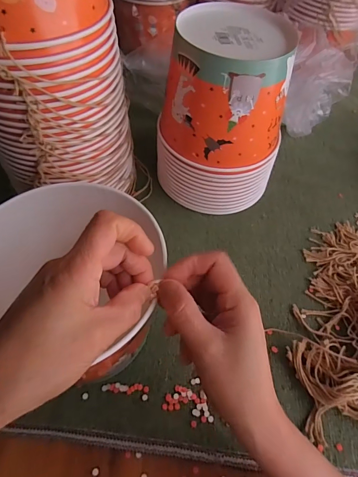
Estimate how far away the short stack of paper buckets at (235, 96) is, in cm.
43.9
